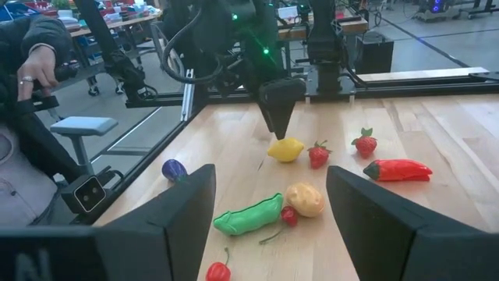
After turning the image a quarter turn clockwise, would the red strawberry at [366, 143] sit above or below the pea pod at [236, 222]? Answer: below
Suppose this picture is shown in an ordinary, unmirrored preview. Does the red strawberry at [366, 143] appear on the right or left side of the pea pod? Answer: right
